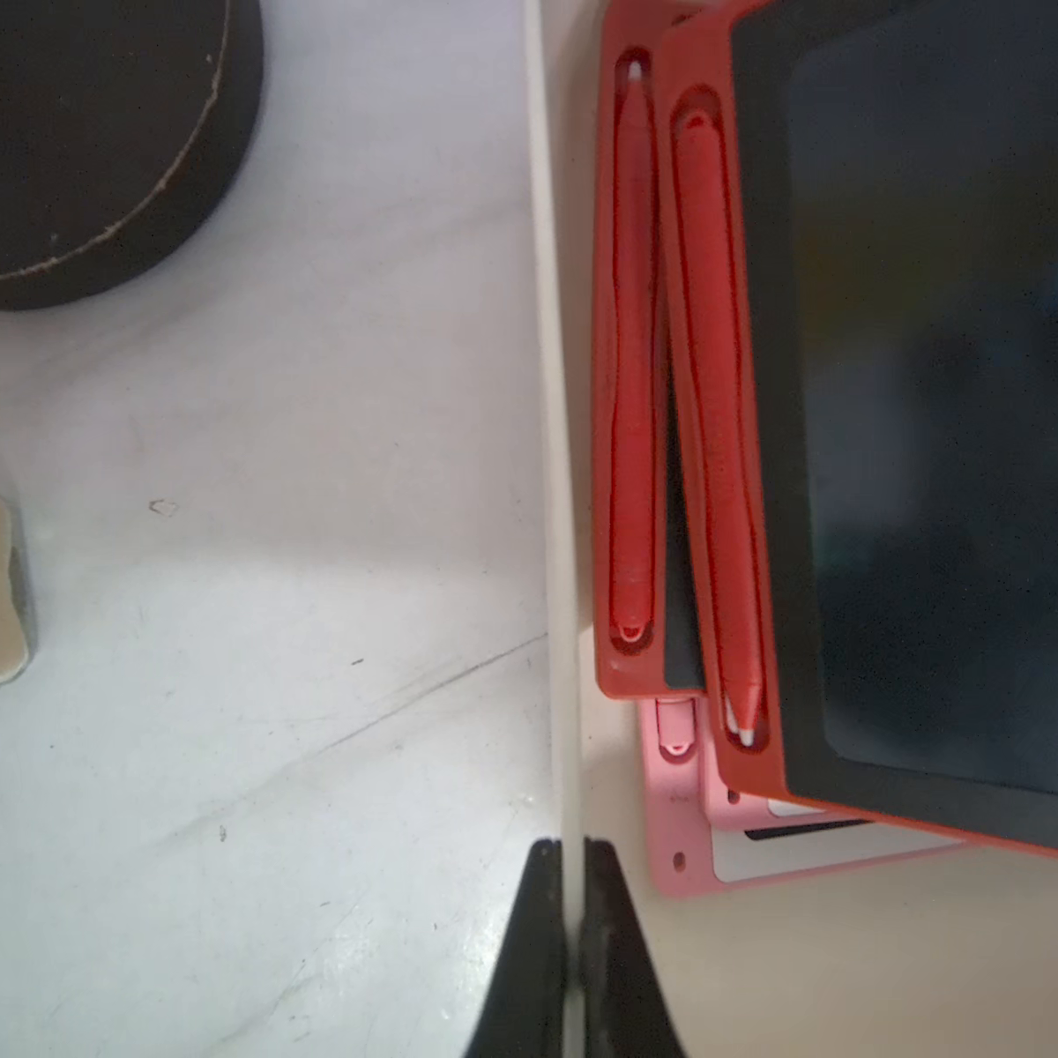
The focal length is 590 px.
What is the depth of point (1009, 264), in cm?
9.3
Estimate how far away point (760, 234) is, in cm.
11.7
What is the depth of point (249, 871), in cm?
15.1
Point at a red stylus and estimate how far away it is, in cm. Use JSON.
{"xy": [631, 366], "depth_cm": 12.6}
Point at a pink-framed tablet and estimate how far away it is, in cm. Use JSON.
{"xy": [674, 823], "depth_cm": 14.9}
